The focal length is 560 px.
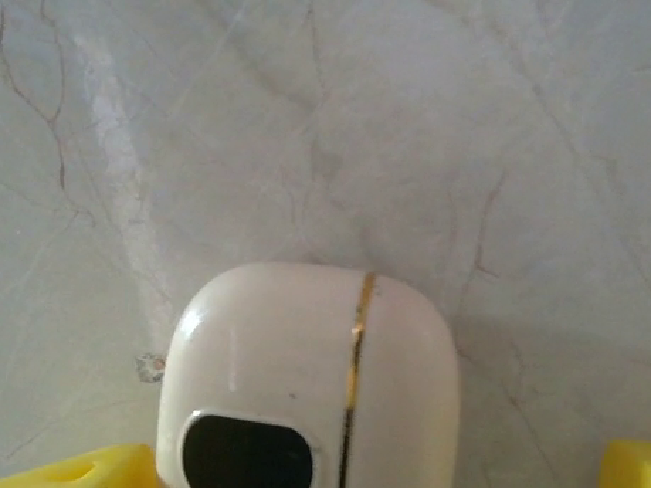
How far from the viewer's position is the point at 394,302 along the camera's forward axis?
0.080 meters

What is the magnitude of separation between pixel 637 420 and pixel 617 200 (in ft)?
0.123

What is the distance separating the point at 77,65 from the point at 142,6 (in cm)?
1.6

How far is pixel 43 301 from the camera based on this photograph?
10.7cm

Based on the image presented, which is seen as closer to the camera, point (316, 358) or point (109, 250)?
point (316, 358)

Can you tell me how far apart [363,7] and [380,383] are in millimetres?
62

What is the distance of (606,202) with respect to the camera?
0.089 metres

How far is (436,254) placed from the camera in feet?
0.309

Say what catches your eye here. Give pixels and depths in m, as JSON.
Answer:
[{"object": "shut cream charging case", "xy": [311, 431], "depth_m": 0.074}]

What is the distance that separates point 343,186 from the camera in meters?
0.096

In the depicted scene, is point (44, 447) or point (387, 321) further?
point (44, 447)

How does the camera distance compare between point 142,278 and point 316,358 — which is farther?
point 142,278

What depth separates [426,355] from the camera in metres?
0.078

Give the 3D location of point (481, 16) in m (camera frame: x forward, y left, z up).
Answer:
(0.091, -0.026, 0.038)

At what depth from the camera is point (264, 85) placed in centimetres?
9.8

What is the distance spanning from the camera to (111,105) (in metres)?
0.103

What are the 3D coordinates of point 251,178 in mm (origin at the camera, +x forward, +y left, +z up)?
(99, 13, 11)

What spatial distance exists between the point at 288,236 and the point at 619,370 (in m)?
0.061
